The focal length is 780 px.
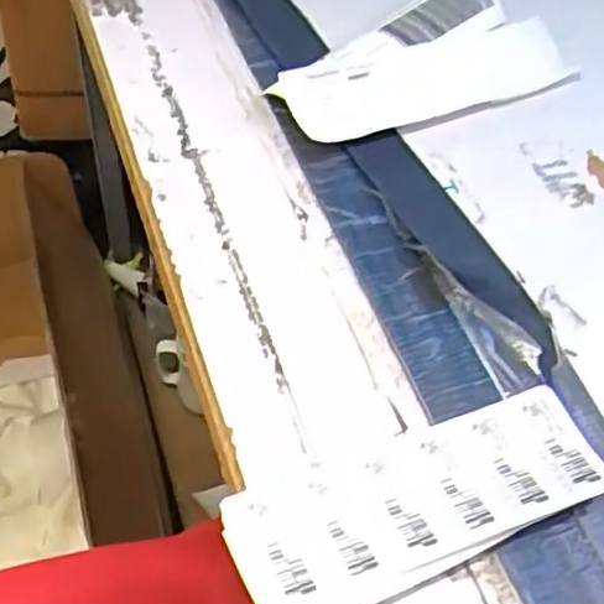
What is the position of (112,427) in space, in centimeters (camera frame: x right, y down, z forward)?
(-23.8, 15.8, 96.7)

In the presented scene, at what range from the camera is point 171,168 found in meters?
0.445

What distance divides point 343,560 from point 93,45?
0.416 meters

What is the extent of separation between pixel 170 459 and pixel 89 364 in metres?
0.159

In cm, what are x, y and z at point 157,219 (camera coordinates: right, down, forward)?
(-7.8, -4.4, 41.8)

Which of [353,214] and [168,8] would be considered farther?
[168,8]

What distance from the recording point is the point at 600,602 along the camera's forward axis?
30.8cm

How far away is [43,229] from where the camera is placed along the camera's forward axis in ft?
3.149

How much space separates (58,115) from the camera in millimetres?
1030

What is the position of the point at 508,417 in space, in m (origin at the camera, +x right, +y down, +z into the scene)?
(0.090, 0.051, 0.342)

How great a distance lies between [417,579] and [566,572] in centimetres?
6.4

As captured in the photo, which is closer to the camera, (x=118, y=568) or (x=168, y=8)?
(x=118, y=568)

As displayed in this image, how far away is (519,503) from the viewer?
0.315 meters

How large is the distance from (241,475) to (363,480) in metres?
0.052

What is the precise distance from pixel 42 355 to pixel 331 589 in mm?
968

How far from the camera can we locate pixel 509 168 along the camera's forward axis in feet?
1.527

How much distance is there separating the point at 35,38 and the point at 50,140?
0.315 m

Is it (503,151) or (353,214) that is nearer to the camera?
(353,214)

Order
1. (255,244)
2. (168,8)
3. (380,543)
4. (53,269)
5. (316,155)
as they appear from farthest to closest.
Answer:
1. (53,269)
2. (168,8)
3. (316,155)
4. (255,244)
5. (380,543)

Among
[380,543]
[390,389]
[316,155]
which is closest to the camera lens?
[380,543]

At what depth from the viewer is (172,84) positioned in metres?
0.495

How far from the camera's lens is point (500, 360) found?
37.3 cm

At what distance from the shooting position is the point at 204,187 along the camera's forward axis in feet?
1.424
